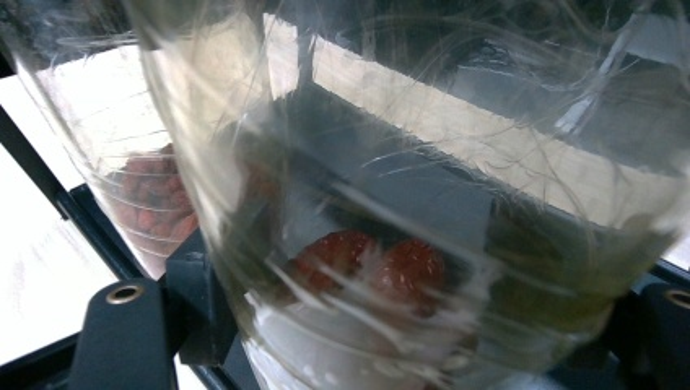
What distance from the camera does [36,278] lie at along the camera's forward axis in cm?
18.7

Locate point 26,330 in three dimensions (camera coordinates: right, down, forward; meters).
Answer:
(-0.152, 0.065, 0.168)

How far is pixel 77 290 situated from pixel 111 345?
0.170 metres

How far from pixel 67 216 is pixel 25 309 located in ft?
0.195

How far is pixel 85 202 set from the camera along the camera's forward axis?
0.680ft

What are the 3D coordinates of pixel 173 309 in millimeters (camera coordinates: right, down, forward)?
(-33, 22, 67)

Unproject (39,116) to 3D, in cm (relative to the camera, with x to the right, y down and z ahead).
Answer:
(-25.0, -6.4, 28.8)

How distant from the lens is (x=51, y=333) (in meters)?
0.167

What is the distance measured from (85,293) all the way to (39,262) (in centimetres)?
3.8

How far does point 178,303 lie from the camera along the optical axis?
0.226ft

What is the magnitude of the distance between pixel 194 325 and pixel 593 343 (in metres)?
0.080

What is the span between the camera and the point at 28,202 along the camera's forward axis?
22.4 cm

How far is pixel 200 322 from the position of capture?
0.070 meters

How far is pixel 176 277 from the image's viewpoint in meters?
0.069

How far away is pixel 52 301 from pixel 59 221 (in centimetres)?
5.8

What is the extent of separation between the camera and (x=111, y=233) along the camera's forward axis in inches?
7.64

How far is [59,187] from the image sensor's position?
20.4 cm
